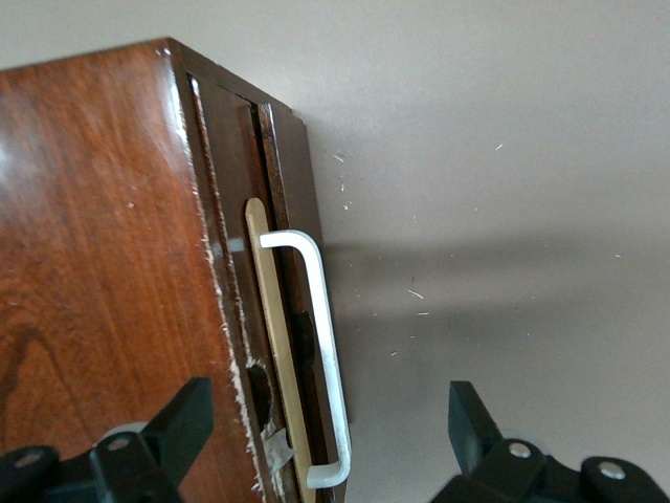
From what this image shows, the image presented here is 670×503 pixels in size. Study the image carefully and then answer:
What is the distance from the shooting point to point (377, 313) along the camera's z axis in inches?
15.49

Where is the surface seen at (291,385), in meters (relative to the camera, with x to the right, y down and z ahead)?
(-0.028, 0.076, 0.239)

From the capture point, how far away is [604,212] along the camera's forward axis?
0.349 meters

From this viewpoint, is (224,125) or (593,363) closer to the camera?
(224,125)

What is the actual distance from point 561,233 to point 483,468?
1.036 feet

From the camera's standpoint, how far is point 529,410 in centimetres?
39.6

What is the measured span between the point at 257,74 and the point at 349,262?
0.188 metres

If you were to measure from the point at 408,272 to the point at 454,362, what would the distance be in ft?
0.330

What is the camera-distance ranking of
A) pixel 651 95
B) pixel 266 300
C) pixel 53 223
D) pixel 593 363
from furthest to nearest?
pixel 593 363, pixel 651 95, pixel 266 300, pixel 53 223

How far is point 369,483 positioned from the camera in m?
0.435

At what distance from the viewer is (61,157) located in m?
0.174

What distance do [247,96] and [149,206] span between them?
103mm

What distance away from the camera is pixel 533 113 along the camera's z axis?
33.9 cm

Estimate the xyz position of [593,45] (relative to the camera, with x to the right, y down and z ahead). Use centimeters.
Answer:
(20.5, -16.9, 32.4)

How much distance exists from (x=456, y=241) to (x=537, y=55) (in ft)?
0.545

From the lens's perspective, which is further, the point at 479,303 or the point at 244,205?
the point at 479,303

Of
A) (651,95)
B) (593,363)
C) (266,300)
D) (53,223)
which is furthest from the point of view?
(593,363)

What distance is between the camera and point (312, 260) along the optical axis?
224 millimetres

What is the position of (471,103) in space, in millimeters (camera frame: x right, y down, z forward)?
(113, -130, 343)

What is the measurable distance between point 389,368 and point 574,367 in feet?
0.570

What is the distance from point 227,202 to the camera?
0.193 meters

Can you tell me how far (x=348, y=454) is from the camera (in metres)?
0.246
